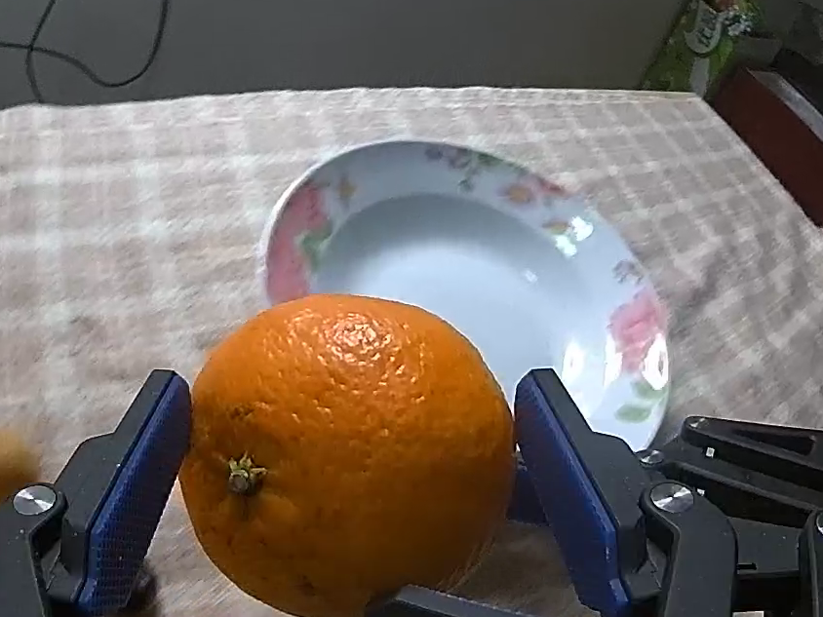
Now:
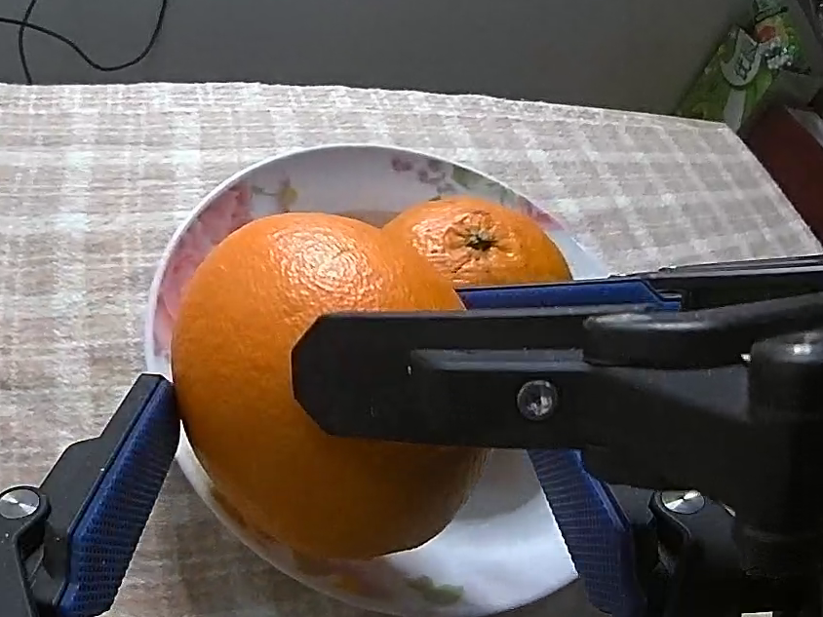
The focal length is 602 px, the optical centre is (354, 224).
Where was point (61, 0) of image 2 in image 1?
[67, 23]
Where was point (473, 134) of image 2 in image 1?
[479, 122]
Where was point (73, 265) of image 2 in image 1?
[164, 265]
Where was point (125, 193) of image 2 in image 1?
[195, 198]
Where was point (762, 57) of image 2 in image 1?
[722, 24]
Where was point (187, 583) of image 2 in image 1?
hidden
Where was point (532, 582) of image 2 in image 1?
hidden
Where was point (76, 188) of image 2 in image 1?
[149, 197]
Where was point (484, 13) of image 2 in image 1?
[461, 5]
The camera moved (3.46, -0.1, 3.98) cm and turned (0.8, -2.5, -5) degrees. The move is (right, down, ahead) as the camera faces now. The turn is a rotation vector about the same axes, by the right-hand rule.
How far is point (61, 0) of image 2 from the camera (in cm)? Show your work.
In image 1: (67, 23)
Lens distortion: too large to triangulate
Depth ≈ 47.3 cm
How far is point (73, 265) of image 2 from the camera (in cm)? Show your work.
In image 1: (164, 265)
Lens distortion: too large to triangulate
Depth ≈ 20.8 cm
